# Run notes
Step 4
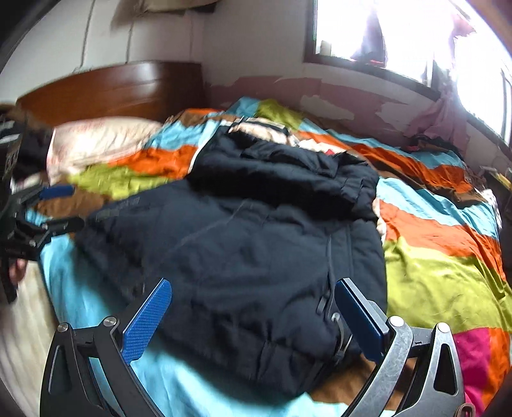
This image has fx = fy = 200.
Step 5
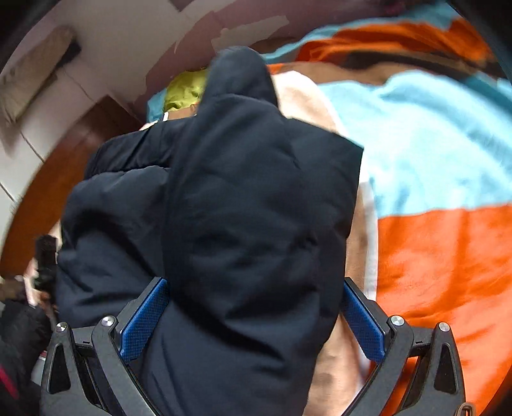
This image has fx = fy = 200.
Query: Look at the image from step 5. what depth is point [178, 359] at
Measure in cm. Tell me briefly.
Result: Roughly 7.2 cm from the viewpoint.
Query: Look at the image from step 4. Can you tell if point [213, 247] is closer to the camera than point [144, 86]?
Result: yes
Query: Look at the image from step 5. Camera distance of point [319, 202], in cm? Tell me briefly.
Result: It's 9.2 cm away.
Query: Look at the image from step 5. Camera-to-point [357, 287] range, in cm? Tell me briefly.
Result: About 8.8 cm from the camera.
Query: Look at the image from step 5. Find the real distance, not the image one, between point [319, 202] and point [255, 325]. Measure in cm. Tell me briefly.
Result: That's roughly 6.4 cm.
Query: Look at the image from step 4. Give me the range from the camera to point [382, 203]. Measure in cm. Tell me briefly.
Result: Maybe 45.7 cm.
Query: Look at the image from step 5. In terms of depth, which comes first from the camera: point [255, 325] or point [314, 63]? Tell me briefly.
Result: Point [255, 325] is closer.
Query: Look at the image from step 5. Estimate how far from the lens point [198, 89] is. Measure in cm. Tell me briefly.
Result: 53.1 cm from the camera.
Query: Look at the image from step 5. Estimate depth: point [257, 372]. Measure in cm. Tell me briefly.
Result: Somewhere near 6.4 cm.
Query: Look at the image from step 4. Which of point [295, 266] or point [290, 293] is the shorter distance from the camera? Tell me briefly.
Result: point [290, 293]
